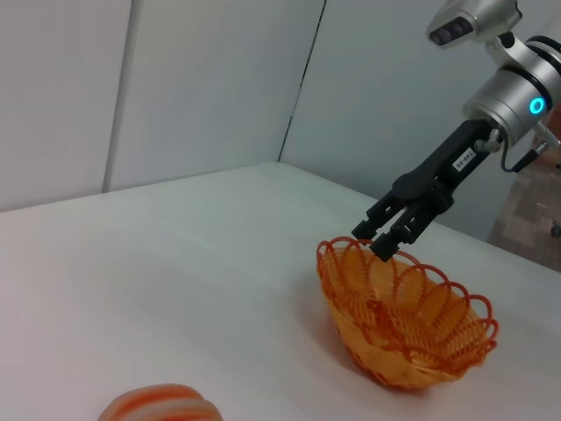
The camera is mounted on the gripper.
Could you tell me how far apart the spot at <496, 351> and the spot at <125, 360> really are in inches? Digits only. 12
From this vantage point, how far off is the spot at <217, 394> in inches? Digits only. 12
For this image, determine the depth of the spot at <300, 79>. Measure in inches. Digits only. 33
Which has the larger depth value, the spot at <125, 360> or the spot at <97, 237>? spot at <97, 237>
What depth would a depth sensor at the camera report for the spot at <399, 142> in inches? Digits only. 32
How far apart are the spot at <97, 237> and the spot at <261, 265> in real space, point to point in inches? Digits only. 6
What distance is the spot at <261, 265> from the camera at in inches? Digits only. 20
